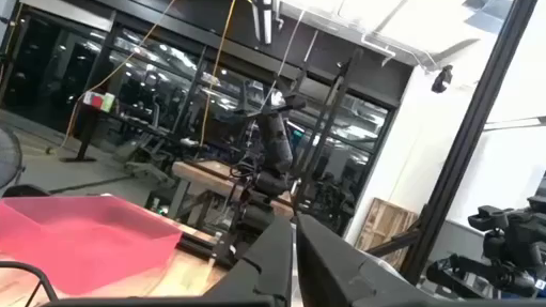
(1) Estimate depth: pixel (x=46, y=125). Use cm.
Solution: around 475 centimeters
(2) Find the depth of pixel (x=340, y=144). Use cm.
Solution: around 526 centimeters
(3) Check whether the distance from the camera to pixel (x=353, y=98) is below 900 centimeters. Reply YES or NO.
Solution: YES
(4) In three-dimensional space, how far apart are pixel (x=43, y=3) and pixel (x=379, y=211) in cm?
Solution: around 559 centimeters
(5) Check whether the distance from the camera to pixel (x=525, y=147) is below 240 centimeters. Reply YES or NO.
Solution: NO
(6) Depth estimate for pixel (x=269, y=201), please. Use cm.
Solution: around 76 centimeters
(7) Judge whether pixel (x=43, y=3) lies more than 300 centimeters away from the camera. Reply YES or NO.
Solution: YES
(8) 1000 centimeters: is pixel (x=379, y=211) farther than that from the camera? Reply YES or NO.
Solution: NO
